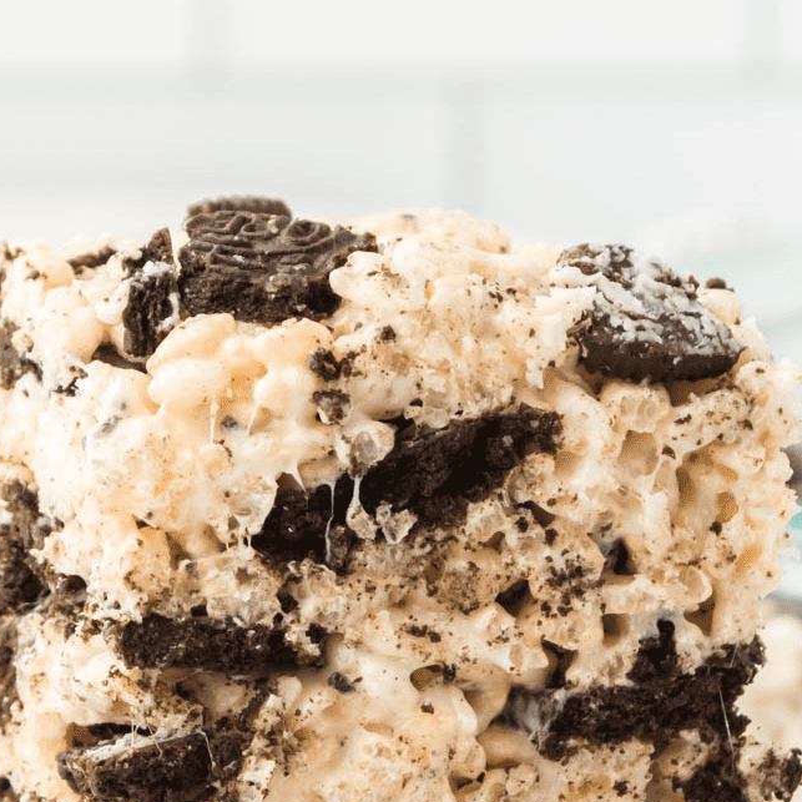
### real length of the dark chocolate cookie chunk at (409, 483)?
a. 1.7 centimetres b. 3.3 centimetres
b

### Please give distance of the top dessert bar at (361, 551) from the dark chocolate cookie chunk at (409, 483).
0.8 centimetres

